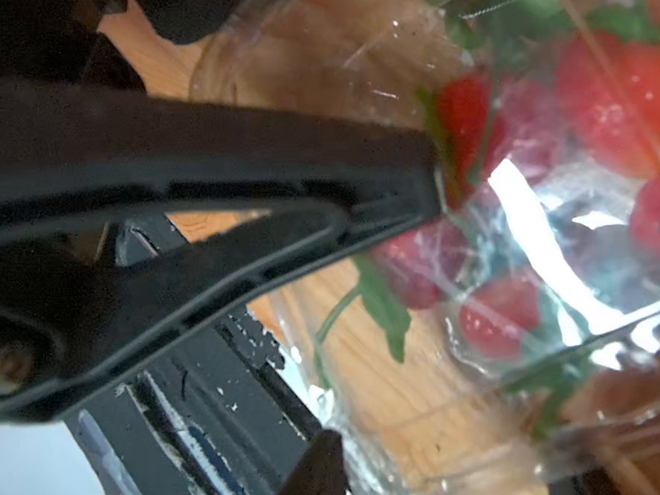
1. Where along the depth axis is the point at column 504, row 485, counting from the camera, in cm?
The depth of the point at column 504, row 485 is 12.4 centimeters.
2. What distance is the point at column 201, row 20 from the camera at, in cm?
From where the picture was taken, the point at column 201, row 20 is about 13.3 centimeters away.
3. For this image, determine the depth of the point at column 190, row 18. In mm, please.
The camera sees the point at column 190, row 18 at a depth of 132 millimeters.
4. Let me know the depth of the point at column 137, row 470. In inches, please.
The point at column 137, row 470 lies at roughly 10.0 inches from the camera.
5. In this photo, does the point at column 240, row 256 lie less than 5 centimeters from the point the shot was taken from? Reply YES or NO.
NO
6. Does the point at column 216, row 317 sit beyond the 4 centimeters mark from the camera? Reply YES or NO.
YES
